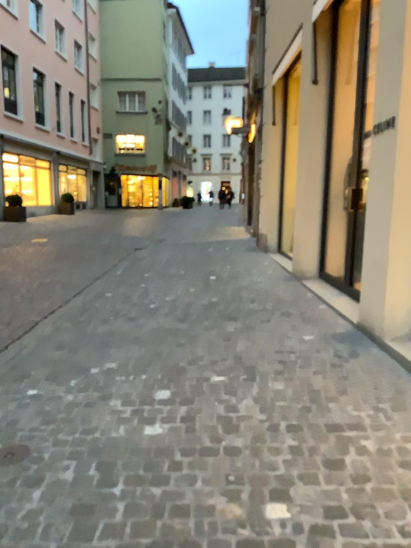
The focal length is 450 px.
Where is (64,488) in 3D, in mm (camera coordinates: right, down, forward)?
(-591, 926, 1884)

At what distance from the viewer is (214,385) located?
2.91 m

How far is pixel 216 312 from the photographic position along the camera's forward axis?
15.4 ft

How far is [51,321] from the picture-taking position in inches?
175

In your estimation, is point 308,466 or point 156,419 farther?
point 156,419

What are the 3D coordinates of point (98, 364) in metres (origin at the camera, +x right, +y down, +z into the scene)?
(-0.78, 0.71, 3.31)

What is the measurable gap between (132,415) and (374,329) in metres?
2.11

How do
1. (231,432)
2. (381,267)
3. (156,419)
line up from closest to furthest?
1. (231,432)
2. (156,419)
3. (381,267)

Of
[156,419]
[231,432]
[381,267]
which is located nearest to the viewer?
[231,432]

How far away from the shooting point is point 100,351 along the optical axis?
142 inches

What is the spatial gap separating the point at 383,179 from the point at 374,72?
0.81 m

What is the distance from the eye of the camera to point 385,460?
2.06 metres

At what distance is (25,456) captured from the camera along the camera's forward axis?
213 centimetres

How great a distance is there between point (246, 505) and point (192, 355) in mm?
1748

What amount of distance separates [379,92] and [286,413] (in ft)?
8.16

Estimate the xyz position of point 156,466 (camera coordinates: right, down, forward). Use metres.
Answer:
(-0.22, 0.90, 2.02)

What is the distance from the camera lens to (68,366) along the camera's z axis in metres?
3.29

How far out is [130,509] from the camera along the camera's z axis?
1.75m

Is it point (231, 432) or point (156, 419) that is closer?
point (231, 432)

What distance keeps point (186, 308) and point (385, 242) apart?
2215 mm

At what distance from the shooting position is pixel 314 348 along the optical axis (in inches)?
141

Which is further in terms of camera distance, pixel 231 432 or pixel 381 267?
pixel 381 267

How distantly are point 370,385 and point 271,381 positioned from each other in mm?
626
